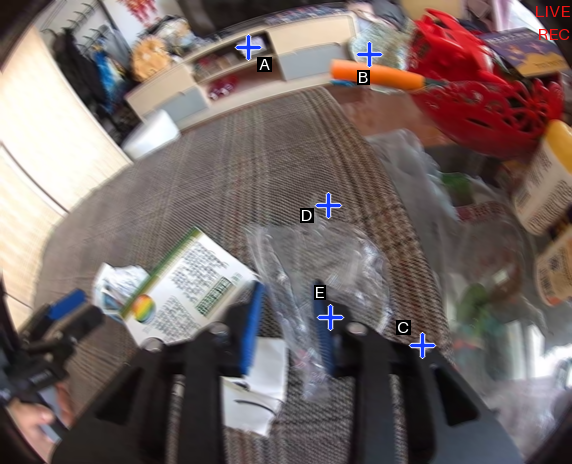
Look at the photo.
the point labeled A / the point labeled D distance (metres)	1.269
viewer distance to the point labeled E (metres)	0.085
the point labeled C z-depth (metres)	0.062
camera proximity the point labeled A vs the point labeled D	point labeled D
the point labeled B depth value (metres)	0.850
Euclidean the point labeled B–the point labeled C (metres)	1.380
